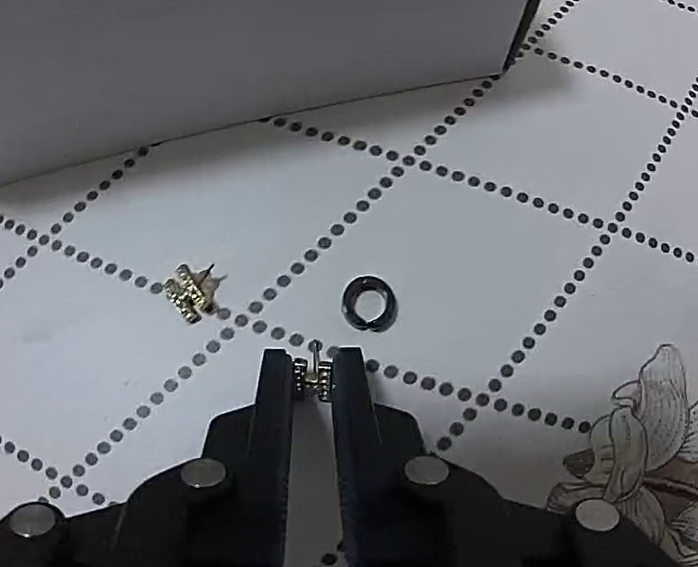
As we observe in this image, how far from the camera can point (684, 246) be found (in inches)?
5.69

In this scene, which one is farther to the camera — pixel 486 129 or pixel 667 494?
pixel 486 129

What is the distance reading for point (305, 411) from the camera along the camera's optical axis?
12.9cm

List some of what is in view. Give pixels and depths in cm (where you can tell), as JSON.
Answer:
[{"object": "box", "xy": [213, 40], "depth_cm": 11.6}, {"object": "black ring", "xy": [369, 301]}, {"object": "small gold earring", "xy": [311, 378], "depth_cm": 13.0}]

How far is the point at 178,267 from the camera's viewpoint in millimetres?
137

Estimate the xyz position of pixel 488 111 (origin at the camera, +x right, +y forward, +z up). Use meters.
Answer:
(0.042, 0.155, 0.050)

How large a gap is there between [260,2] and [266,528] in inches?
4.02

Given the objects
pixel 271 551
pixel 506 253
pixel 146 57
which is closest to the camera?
pixel 271 551

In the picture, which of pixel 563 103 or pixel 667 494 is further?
pixel 563 103

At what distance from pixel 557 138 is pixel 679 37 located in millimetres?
83

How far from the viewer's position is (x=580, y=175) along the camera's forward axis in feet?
0.492

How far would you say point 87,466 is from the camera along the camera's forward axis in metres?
0.121

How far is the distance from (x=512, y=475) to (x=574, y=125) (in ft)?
0.337

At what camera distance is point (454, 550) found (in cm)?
6.7

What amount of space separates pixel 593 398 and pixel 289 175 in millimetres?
100

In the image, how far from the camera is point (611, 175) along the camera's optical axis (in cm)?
15.0

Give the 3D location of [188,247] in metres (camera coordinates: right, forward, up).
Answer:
(-0.042, 0.139, 0.009)

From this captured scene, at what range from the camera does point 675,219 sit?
0.482 feet
